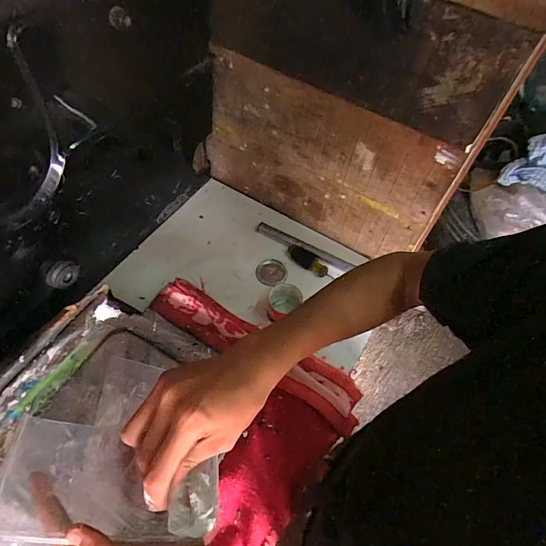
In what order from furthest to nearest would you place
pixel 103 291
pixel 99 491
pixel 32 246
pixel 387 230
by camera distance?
pixel 387 230
pixel 103 291
pixel 32 246
pixel 99 491

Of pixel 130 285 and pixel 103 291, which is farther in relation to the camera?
pixel 130 285

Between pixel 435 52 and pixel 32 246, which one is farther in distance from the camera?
pixel 32 246

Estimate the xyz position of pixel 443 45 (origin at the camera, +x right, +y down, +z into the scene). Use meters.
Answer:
(0.239, -0.319, 0.537)

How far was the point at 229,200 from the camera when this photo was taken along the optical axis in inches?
39.59

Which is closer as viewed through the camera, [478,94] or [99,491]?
[99,491]

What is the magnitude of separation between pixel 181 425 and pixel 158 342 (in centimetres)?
45.7

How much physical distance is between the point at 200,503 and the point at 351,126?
63.5 centimetres

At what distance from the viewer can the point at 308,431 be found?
2.298ft

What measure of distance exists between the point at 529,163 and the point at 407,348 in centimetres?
76.8

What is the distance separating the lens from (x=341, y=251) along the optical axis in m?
0.925

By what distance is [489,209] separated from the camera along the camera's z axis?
1.316m

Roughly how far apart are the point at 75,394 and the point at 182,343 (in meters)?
0.191

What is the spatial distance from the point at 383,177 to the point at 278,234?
29.4cm

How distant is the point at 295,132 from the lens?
2.589ft

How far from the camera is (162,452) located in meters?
0.265

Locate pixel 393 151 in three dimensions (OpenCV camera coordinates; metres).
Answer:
(0.218, -0.221, 0.696)

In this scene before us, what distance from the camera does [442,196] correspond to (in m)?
0.709

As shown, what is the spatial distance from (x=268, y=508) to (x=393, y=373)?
0.977m

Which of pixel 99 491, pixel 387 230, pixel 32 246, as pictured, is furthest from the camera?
pixel 387 230

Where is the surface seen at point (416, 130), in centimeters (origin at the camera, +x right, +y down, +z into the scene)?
(24.2, -24.0, 64.7)

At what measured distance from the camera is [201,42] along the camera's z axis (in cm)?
73.2

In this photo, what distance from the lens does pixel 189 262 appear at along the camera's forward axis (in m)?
0.885
